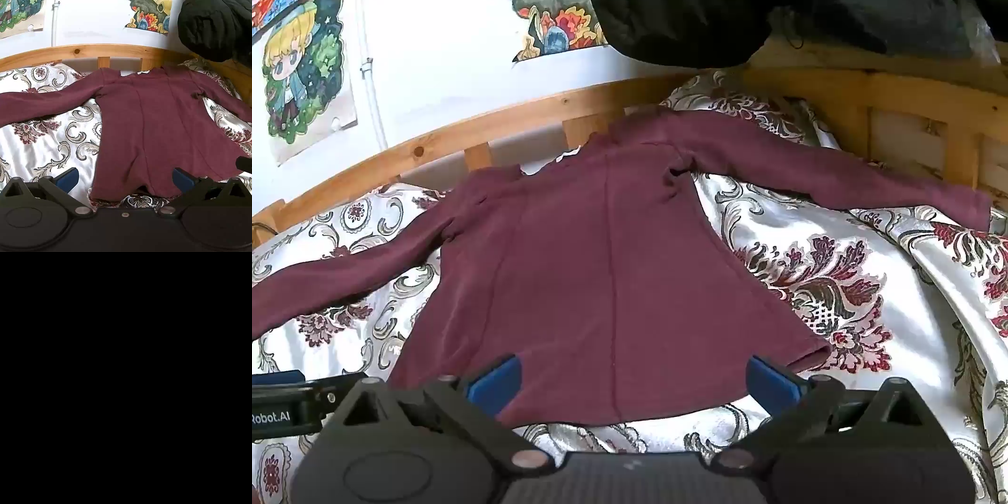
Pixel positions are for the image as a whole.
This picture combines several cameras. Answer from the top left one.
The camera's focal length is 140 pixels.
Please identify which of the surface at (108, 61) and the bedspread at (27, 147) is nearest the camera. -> the bedspread at (27, 147)
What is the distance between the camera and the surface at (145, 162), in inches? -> 10.8 inches
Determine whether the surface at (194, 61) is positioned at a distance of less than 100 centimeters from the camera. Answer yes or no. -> yes
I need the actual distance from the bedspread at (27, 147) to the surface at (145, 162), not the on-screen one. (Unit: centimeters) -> 23.9 centimeters
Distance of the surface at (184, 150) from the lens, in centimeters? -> 31.3 centimeters
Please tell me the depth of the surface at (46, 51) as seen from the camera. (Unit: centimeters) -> 43.1 centimeters
